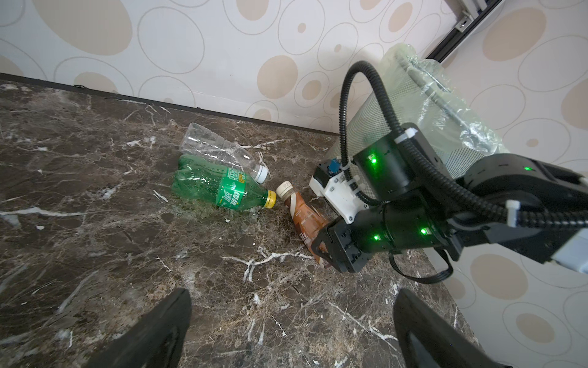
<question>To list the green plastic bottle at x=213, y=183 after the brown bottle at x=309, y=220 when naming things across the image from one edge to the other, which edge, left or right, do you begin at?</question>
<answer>Right</answer>
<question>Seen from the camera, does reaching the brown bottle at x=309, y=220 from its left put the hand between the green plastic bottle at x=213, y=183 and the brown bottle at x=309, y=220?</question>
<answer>Yes</answer>
